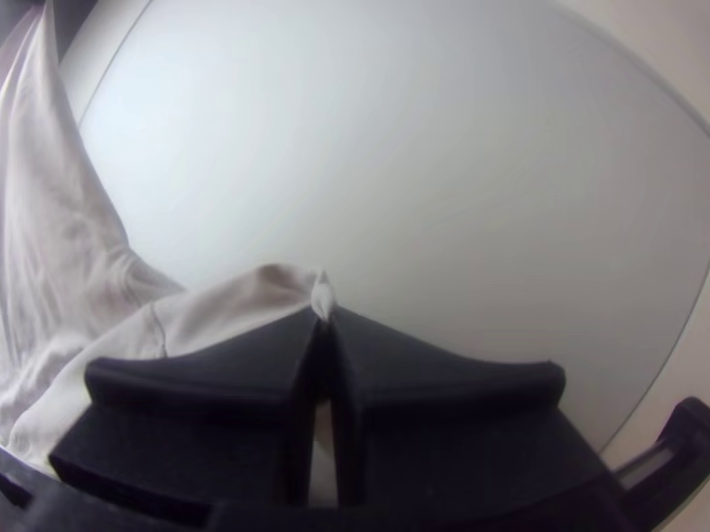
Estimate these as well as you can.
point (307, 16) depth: 24.9 inches
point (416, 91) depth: 23.3 inches
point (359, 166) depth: 24.7 inches
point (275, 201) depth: 26.3 inches
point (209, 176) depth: 27.6 inches
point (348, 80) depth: 24.5 inches
